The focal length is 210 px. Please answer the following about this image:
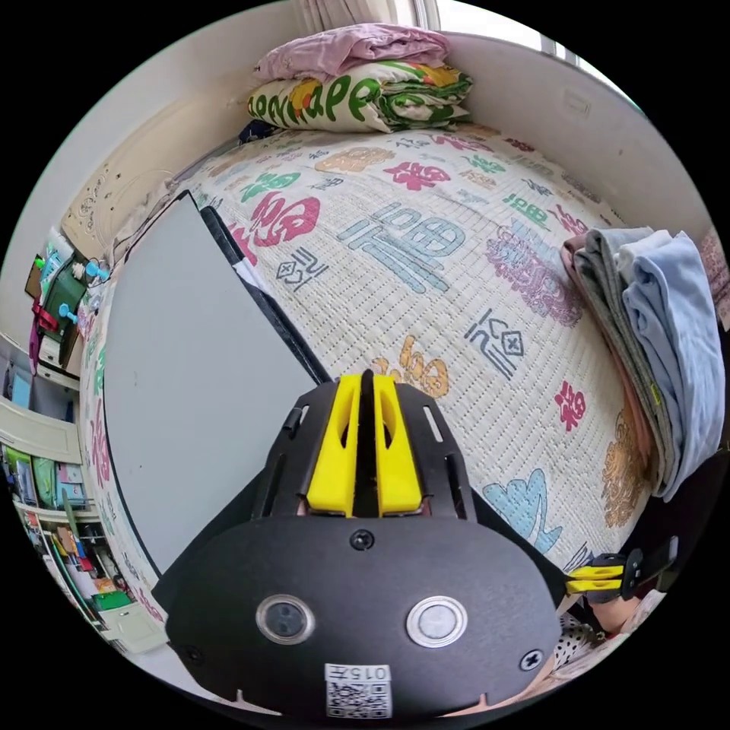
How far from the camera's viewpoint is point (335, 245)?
0.391 meters

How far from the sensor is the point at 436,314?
326 mm

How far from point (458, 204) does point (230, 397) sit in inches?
25.92

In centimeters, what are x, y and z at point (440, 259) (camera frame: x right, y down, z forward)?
(13.9, -21.2, 35.8)

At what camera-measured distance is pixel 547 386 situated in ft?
0.904

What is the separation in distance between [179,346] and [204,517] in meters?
0.349

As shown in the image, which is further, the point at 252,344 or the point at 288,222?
the point at 288,222

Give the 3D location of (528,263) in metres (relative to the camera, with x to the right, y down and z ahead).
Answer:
(0.346, -0.232, 0.343)

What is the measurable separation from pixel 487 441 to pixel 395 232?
16.69 inches

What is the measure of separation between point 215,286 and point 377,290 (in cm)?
35.9

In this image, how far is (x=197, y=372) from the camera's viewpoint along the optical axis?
328mm

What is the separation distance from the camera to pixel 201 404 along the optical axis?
1.015ft

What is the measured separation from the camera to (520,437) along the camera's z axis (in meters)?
0.263

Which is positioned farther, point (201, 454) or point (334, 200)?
point (334, 200)

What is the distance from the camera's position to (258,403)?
297 millimetres

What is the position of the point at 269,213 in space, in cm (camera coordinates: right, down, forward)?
(-27.6, -44.9, 46.7)

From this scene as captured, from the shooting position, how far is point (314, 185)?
49.6 centimetres

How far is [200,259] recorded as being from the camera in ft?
1.401

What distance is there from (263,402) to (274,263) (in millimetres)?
295

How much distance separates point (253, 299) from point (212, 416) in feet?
0.735

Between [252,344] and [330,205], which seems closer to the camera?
[252,344]
